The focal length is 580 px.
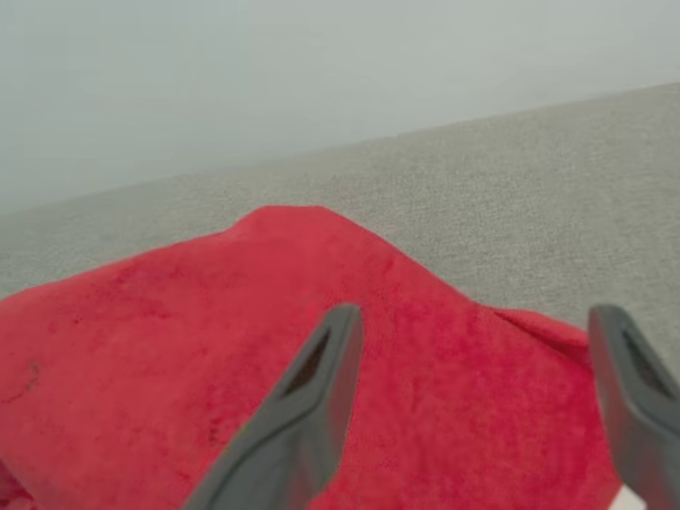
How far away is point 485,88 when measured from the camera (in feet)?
1.92

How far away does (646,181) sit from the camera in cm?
30.1

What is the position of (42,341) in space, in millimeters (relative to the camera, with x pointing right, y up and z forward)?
(-113, -34, 248)

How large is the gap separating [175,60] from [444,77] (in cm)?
26.9

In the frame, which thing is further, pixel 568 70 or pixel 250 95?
pixel 250 95

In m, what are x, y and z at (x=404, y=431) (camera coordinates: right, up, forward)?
(0.022, -0.060, 0.194)

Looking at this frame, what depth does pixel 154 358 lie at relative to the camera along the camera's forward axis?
0.23 m

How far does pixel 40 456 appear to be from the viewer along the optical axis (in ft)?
0.70

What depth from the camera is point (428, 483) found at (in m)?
0.18

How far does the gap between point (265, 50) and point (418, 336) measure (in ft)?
1.53

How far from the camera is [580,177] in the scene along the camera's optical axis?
0.32m

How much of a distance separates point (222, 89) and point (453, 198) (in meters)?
0.37

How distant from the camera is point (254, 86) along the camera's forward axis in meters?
0.63

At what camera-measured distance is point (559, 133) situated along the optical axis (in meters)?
0.38

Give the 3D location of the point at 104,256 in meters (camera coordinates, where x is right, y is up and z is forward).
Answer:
(-0.152, -0.001, 0.421)

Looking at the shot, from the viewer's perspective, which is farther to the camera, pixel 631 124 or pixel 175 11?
pixel 175 11

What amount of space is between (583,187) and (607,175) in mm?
18

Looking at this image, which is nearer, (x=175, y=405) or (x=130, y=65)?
(x=175, y=405)

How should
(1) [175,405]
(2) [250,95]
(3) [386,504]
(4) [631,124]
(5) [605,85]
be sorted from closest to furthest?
(3) [386,504], (1) [175,405], (4) [631,124], (5) [605,85], (2) [250,95]

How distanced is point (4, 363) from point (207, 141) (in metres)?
0.46

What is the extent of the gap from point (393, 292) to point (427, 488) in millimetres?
77

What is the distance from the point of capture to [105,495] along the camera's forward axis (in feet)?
0.66

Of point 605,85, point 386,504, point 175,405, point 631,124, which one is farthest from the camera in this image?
point 605,85
